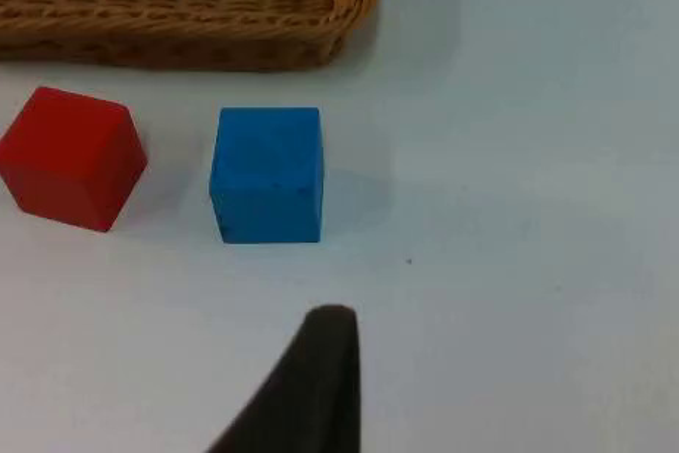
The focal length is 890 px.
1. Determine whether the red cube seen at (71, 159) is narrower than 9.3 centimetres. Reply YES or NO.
YES.
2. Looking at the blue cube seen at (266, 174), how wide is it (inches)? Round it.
About 2 inches across.
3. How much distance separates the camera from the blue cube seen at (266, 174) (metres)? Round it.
Its depth is about 0.42 metres.
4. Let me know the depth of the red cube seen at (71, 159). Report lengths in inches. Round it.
17 inches.
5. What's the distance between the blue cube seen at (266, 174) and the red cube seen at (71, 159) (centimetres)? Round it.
roughly 9 centimetres
